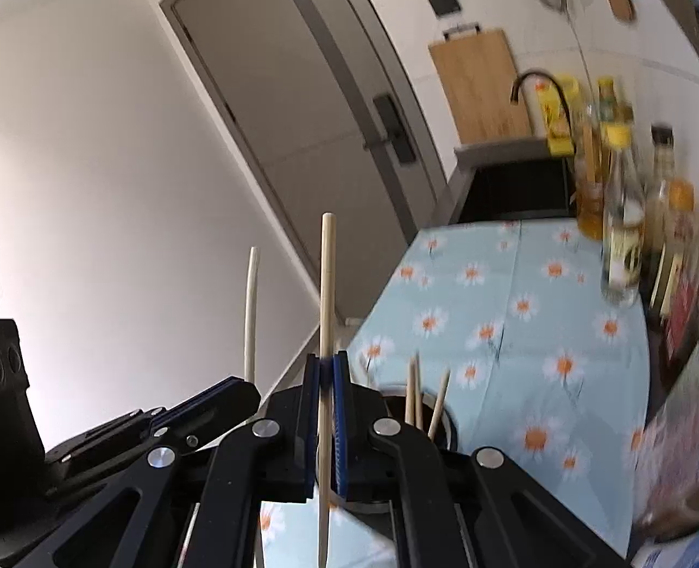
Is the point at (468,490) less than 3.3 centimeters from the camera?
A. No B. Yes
A
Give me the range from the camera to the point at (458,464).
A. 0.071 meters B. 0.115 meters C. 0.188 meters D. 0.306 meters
A
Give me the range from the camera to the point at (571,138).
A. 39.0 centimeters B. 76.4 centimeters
B
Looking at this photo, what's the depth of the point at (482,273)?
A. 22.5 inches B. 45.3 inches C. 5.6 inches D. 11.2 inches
A
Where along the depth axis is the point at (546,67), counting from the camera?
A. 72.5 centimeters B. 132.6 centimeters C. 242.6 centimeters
A
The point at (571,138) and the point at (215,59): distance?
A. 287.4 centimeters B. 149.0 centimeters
B
